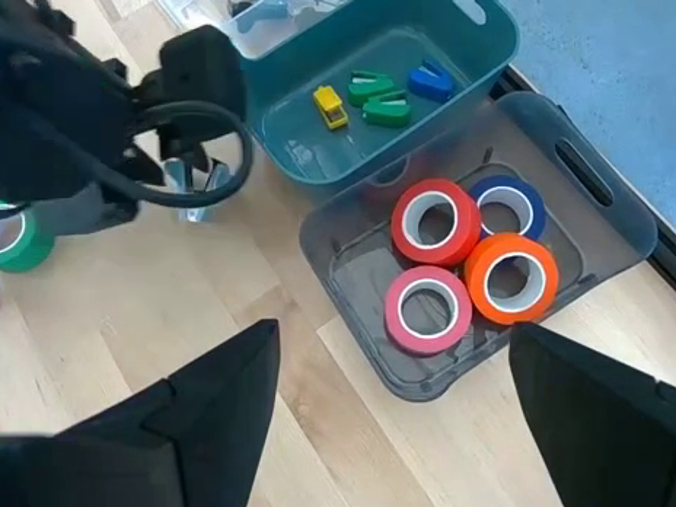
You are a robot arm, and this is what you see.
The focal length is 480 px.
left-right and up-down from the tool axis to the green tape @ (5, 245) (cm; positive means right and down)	(-29.6, 6.7)
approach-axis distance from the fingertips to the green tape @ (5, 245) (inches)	10.4
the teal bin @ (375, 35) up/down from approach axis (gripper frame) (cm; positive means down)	-9.6
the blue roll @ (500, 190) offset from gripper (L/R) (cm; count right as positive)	9.9
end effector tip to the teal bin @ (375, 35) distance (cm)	38.8
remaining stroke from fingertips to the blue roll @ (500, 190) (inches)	10.3
